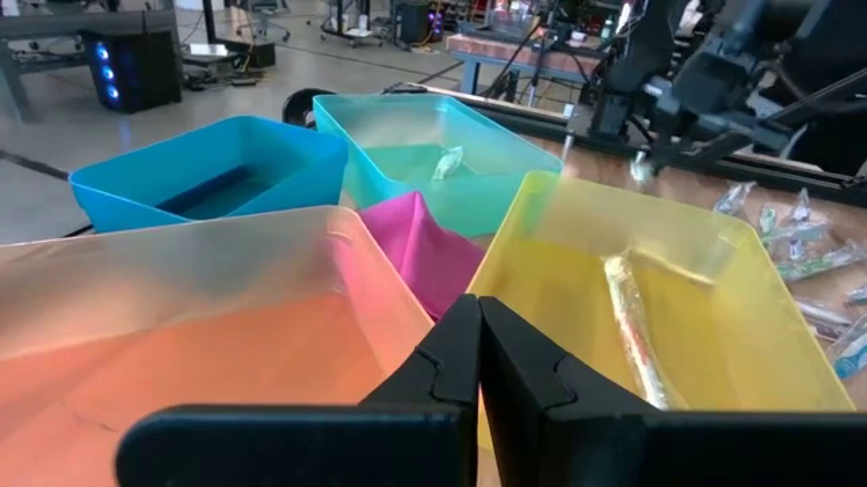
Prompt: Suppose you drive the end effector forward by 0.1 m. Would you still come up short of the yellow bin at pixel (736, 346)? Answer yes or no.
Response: Yes.

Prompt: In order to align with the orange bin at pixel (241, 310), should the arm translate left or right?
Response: Left.

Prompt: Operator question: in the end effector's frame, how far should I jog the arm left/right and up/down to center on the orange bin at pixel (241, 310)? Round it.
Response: Left 0.16 m, then down 0.10 m.

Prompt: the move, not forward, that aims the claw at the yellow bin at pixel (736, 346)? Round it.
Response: Right 0.23 m, then down 0.14 m.

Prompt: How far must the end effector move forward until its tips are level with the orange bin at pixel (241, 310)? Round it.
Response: 0.20 m.

